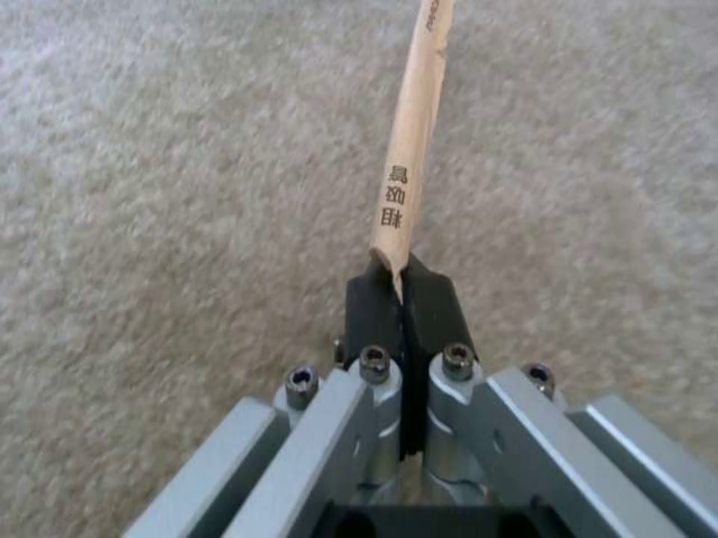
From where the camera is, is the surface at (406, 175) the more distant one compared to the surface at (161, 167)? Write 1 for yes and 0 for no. 0
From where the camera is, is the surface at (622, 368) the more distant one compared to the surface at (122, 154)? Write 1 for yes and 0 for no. 0
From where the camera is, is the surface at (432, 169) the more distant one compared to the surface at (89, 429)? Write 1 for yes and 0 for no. 1
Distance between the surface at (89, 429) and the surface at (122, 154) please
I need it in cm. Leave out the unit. 11.2
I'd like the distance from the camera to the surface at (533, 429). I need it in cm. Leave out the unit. 6.7
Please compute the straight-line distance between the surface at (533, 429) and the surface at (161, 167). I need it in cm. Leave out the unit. 17.8
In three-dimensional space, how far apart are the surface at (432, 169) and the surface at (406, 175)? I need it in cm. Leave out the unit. 6.1
